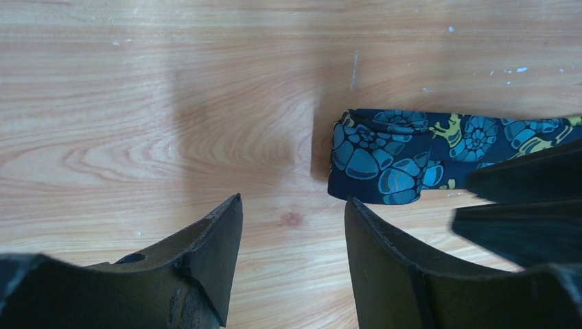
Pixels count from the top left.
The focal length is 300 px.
The approach depth from the fingertips to the blue-patterned fabric at (x=405, y=152) is about 2.6 cm.
With respect to the fingers, the blue-patterned fabric at (x=405, y=152) is located on the right.
